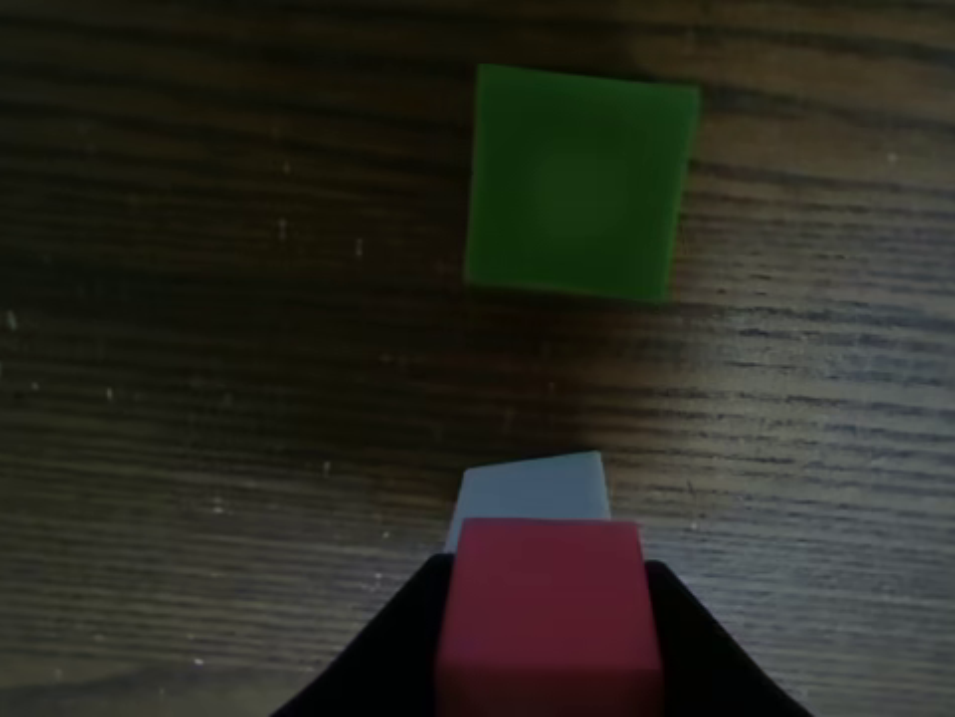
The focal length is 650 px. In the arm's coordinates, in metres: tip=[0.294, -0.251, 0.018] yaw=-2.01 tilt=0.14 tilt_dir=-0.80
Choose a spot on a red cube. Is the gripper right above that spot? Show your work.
Red cube: at (546, 640)
Spot straight below the gripper: (541, 534)
Gap right in the image: about 0.001 m
Gap up in the image: about 0.012 m, after correcting for the viewing angle (in raw pixels, the point is below the landing spot)
Image right, in the arm's axes = (cos(yaw), sin(yaw)) = (cos(-2.01), sin(-2.01)) = (-0.425, -0.905)
Image up, in the arm's axes = (-sin(yaw), cos(yaw)) = (0.905, -0.425)
Move = gap right * image right + gap up * image up = 0.001 * (-0.425, -0.905) + 0.012 * (0.905, -0.425) = (0.010, -0.006) m
Goal = tip + move = (0.294, -0.251) + (0.010, -0.006) = (0.304, -0.257) m
Length of the move = sqrt(0.010^2 + (-0.006)^2) = 0.012 m
Lined up (within 0.02 m)? 0.012 < 0.02, so yes
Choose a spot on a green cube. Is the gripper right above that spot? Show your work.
Green cube: at (581, 138)
Spot straight below the gripper: (541, 534)
Gap right in the image: about 0.005 m
Gap up in the image: about 0.065 m
Image right, in the arm's axes = (cos(yaw), sin(yaw)) = (cos(-2.01), sin(-2.01)) = (-0.425, -0.905)
Image up, in the arm's axes = (-sin(yaw), cos(yaw)) = (0.905, -0.425)
Move = gap right * image right + gap up * image up = 0.005 * (-0.425, -0.905) + 0.065 * (0.905, -0.425) = (0.057, -0.032) m
Goal = tip + move = (0.294, -0.251) + (0.057, -0.032) = (0.351, -0.283) m
Length of the move = sqrt(0.057^2 + (-0.032)^2) = 0.065 m
Lined up (within 0.02 m)? 0.065 >= 0.02, so no
